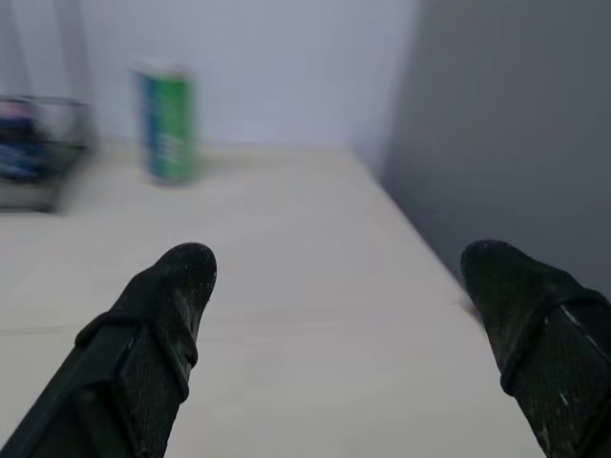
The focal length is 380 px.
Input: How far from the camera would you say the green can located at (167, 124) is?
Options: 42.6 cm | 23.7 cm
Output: 42.6 cm
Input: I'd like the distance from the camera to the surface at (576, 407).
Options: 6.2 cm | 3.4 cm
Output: 6.2 cm
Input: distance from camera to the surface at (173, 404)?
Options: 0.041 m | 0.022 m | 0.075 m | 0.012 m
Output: 0.075 m
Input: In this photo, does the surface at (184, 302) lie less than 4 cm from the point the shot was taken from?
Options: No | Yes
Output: No
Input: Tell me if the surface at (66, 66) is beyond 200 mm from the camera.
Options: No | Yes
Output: Yes
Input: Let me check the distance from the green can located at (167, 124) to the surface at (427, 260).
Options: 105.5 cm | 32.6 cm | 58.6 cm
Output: 32.6 cm
